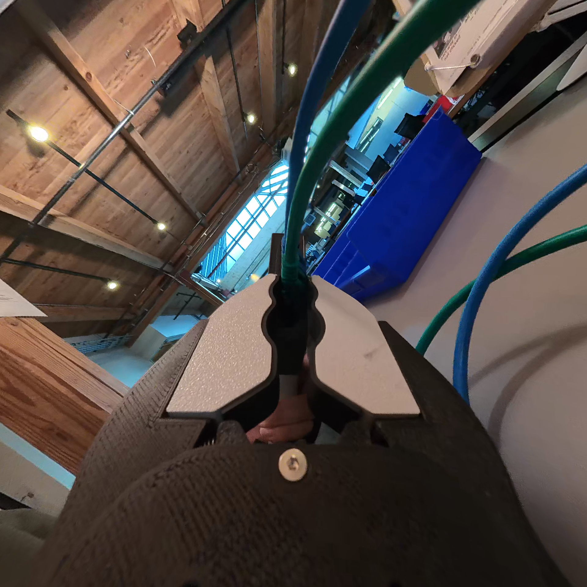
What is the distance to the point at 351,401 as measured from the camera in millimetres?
66

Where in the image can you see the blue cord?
(304,127)

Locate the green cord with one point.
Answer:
(293, 228)

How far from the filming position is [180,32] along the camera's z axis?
244.1 centimetres

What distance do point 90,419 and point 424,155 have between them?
97.0cm

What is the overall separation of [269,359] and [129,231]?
4.738 m

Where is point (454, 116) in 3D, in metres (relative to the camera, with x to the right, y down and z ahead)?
(1.080, -1.188, 1.649)

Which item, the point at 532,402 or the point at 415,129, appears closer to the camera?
the point at 532,402

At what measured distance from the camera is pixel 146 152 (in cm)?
290.3

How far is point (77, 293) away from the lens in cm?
378.2

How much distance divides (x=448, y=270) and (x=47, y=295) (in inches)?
184.55

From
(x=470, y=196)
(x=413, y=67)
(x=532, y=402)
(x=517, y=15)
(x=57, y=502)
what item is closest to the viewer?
(x=532, y=402)

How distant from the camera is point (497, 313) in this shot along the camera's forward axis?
0.526 feet

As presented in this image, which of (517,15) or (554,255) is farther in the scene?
(517,15)

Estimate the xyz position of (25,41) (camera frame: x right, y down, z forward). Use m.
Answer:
(-1.941, -1.826, 1.786)

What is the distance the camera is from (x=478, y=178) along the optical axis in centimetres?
34.9

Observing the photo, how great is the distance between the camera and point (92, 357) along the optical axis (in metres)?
4.117

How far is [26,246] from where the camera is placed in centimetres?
271.1

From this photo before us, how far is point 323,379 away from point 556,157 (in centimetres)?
30.2
